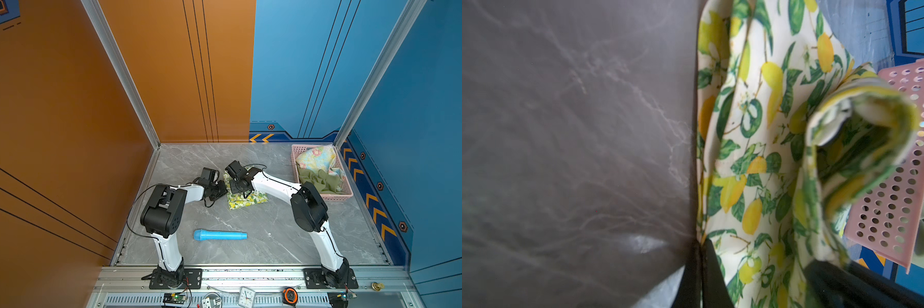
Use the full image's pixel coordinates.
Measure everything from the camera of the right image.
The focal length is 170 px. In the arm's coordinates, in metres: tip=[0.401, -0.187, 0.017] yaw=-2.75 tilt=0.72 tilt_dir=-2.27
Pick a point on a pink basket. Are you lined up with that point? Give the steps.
Pink basket: at (894, 203)
Where the gripper would land, going straight down: (694, 245)
Offset right in the picture ≈ 0.363 m
Offset up in the picture ≈ -0.060 m (as if seen from straight overhead; perspective puts the point's pixel above the landing spot)
Picture right, in the arm's axes = (cos(yaw), sin(yaw)) = (cos(-2.75), sin(-2.75)) = (-0.924, -0.382)
Picture up, in the arm's axes = (-sin(yaw), cos(yaw)) = (0.382, -0.924)
Move = offset right * picture right + offset up * picture up = 0.363 * (-0.924, -0.382) + (-0.060) * (0.382, -0.924) = (-0.358, -0.083) m
New position = tip + move = (0.401, -0.187) + (-0.358, -0.083) = (0.043, -0.270) m
Distance to move = sqrt((-0.358)^2 + (-0.083)^2) = 0.367 m
Lined up (within 0.02 m)? 0.367 >= 0.02, so no
